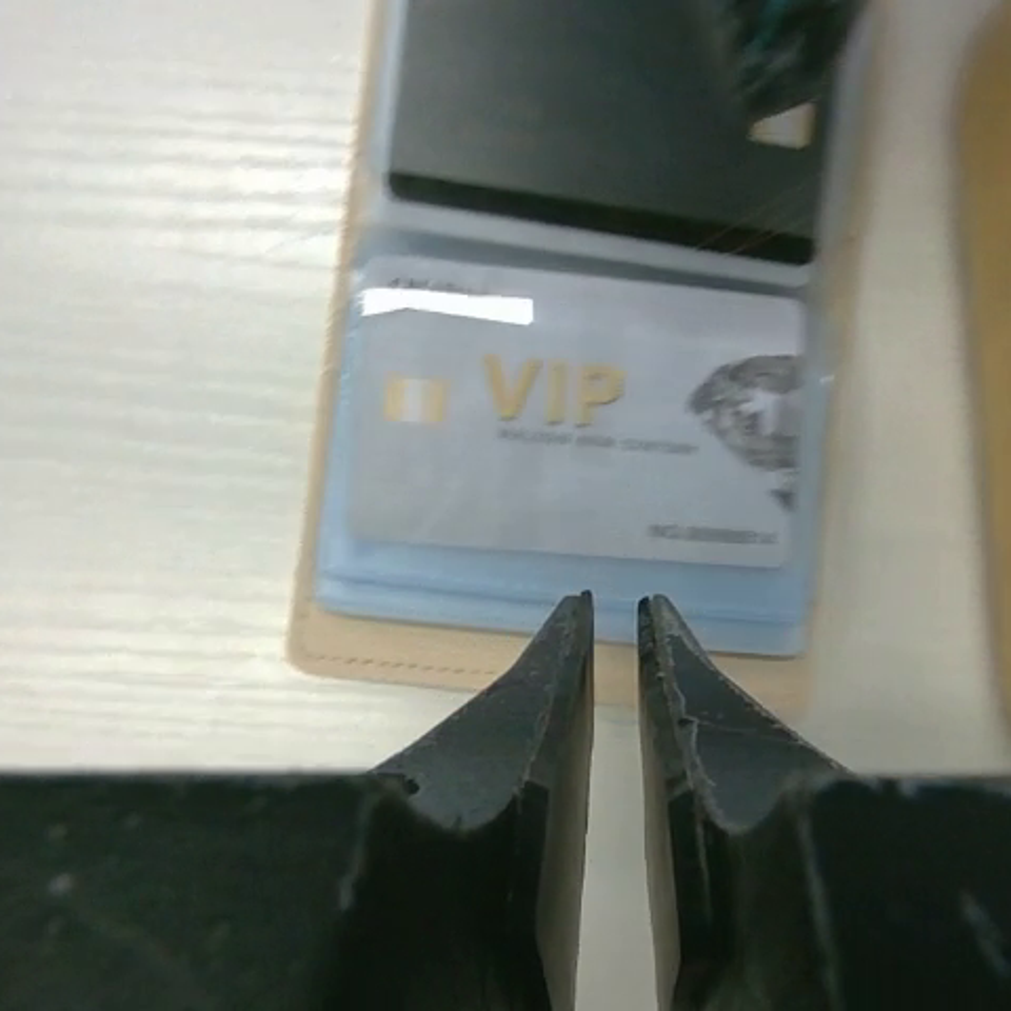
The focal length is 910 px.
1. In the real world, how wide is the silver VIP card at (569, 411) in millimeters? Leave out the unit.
53
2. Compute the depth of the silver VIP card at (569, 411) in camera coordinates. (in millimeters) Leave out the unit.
176
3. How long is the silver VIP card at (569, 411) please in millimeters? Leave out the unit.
90
